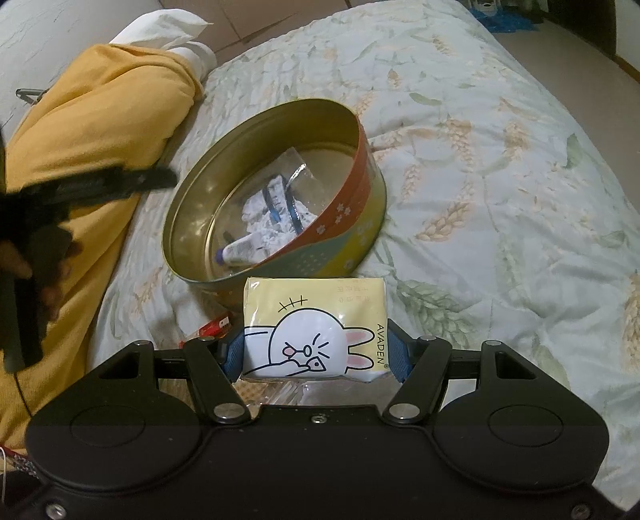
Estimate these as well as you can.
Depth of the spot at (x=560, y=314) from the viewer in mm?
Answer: 153 mm
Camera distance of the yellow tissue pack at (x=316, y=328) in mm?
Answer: 118 mm
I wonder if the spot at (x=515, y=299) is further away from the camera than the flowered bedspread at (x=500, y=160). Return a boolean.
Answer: false
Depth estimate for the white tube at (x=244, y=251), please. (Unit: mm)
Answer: 288 mm
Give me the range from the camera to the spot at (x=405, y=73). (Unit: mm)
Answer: 310 mm
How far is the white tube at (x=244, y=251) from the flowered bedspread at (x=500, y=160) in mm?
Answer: 273 mm
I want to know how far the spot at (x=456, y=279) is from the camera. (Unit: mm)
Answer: 204 mm
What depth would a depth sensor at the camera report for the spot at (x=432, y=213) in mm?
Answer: 233 mm
